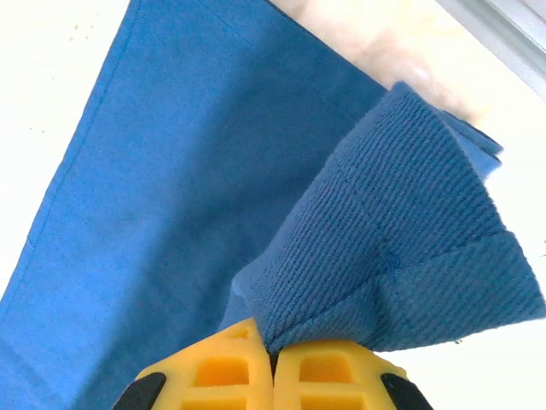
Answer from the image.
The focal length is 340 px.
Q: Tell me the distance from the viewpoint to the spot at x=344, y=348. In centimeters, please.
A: 7.2
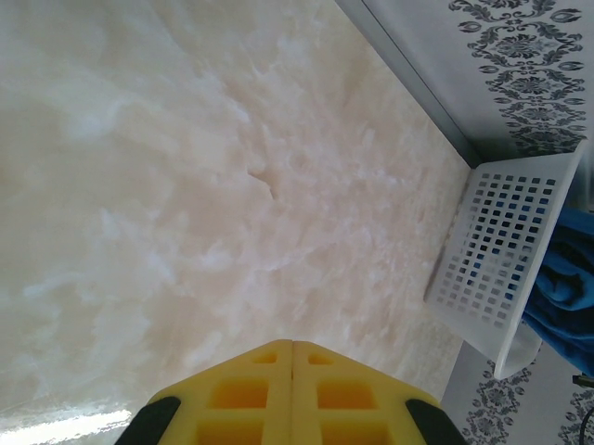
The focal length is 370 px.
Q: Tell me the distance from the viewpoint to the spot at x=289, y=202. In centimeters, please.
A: 23.2
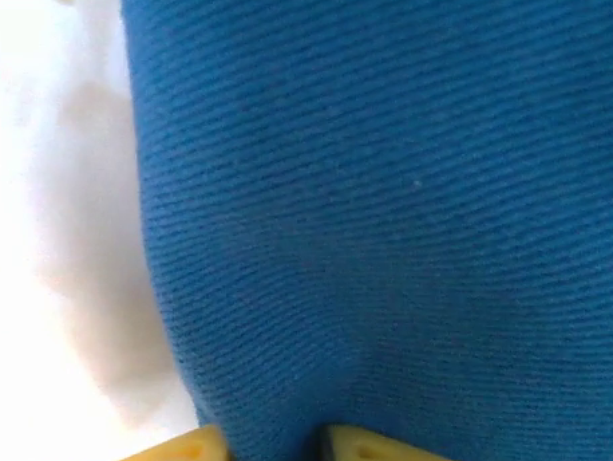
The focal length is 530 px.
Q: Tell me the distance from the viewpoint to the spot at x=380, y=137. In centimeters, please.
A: 6.9
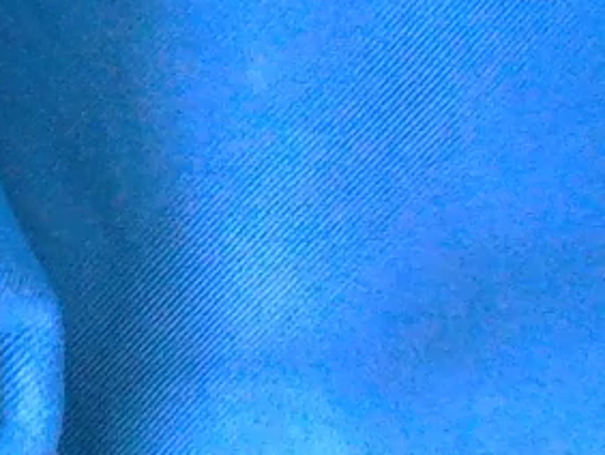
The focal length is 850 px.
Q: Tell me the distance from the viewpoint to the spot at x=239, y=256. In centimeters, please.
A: 17.7
